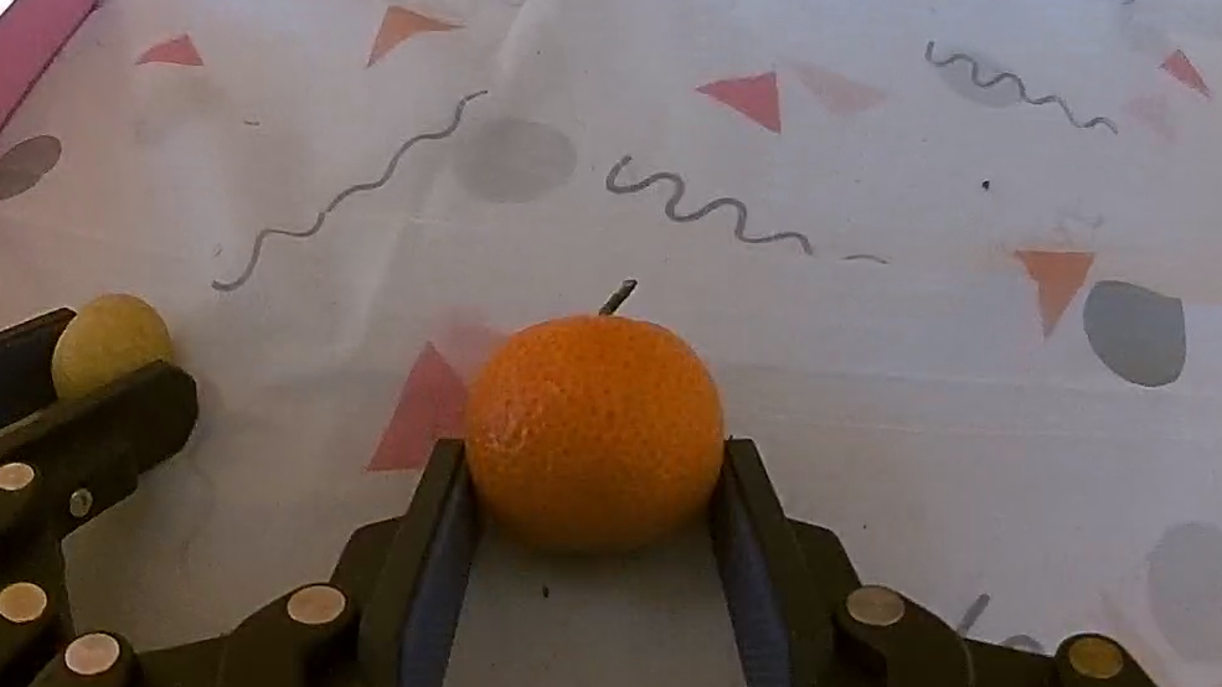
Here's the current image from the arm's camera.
Q: Is the orange at pixel column 592, row 418 less than 20 millimetres in width? Return a boolean.
A: false
Q: The small yellow fruit at pixel column 115, row 334 needs to end up where the orange at pixel column 592, row 418 is; how far left/right, up/down and forward/back should it go by the camera's axes? [millimetres]
A: right: 92 millimetres; down: 7 millimetres; back: 25 millimetres
